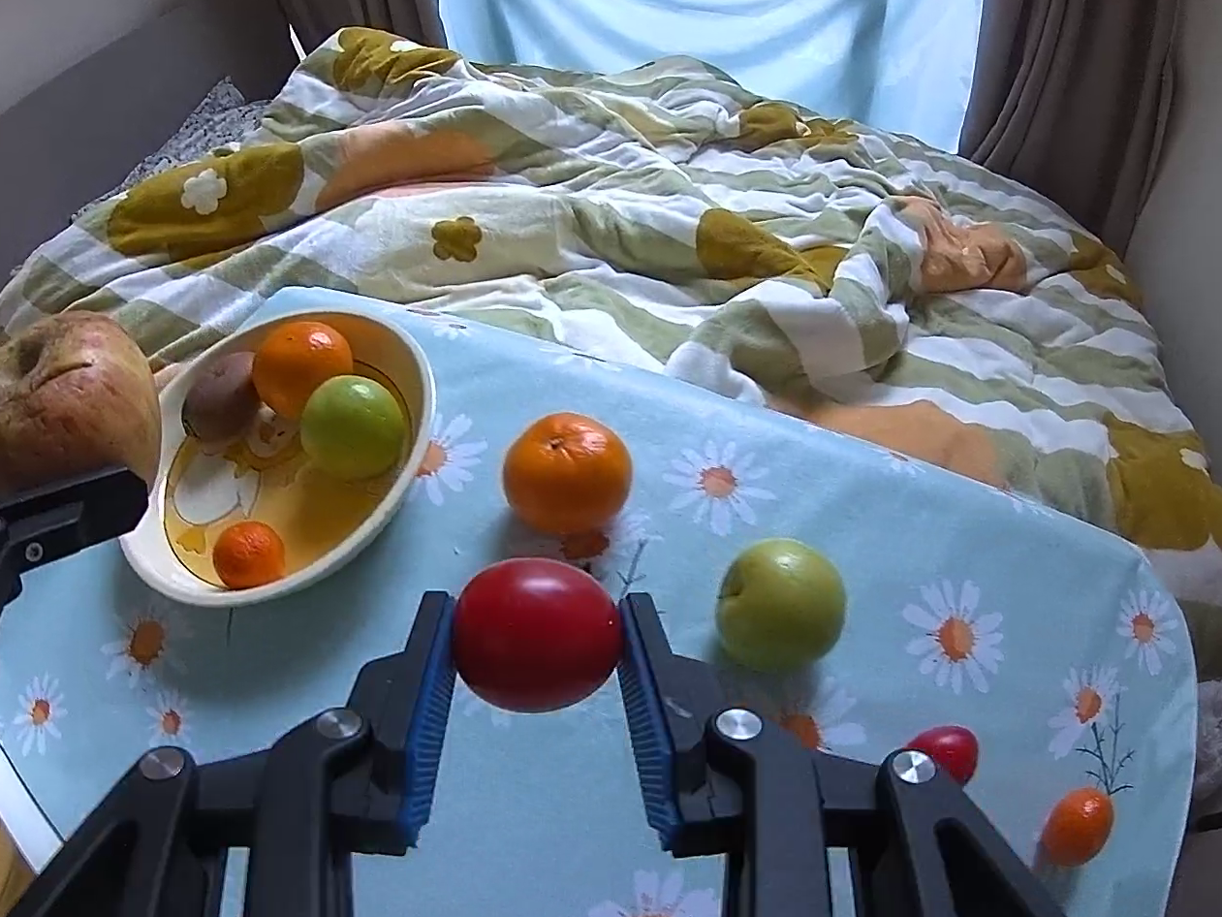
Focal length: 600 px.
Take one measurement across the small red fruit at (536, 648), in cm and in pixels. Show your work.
Actual size: about 3.0 cm
Edge pixels: (536, 558), (536, 711)
Size in the image = 711 - 558 = 153 px
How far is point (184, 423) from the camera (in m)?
0.32
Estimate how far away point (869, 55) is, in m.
0.96
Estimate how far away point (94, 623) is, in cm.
27.4
